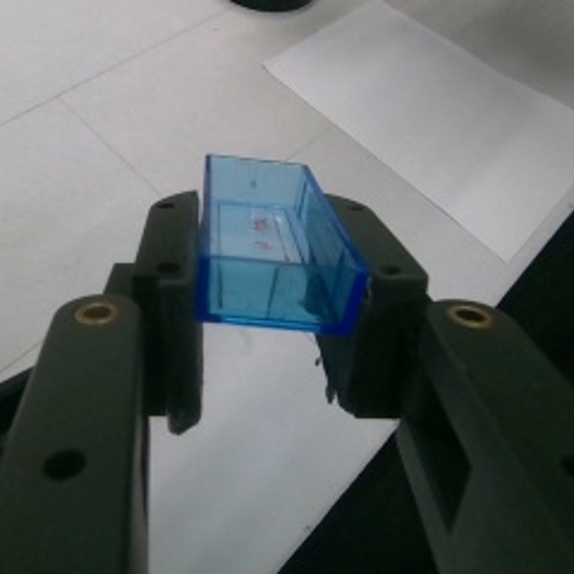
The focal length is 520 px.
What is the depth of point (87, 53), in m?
0.250
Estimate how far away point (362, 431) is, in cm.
18.2
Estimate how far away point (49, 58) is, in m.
0.246
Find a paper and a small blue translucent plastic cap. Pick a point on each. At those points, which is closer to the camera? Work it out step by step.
Paper: at (486, 144), depth ≈ 25.8 cm
Small blue translucent plastic cap: at (281, 266), depth ≈ 8.8 cm
Compare the depths: 8.8 < 25.8
Closer: small blue translucent plastic cap
